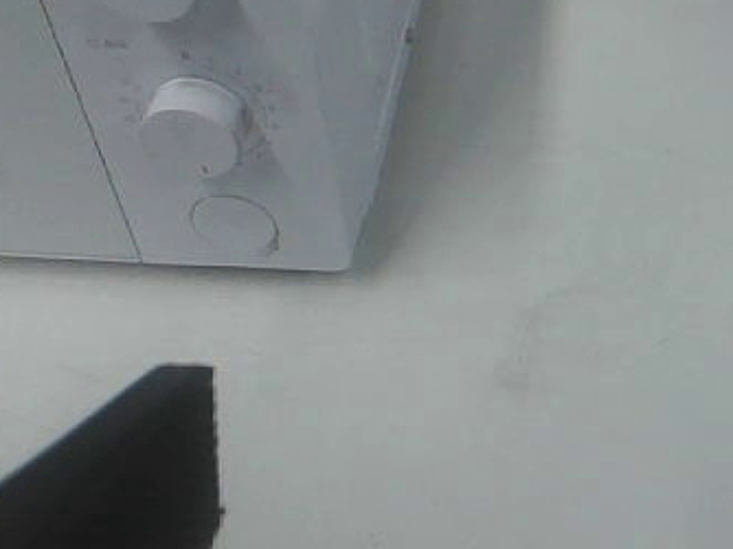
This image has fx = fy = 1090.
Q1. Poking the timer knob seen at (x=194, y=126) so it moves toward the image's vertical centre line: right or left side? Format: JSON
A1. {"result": "left"}

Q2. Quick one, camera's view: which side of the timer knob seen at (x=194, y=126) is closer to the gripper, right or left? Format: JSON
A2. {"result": "right"}

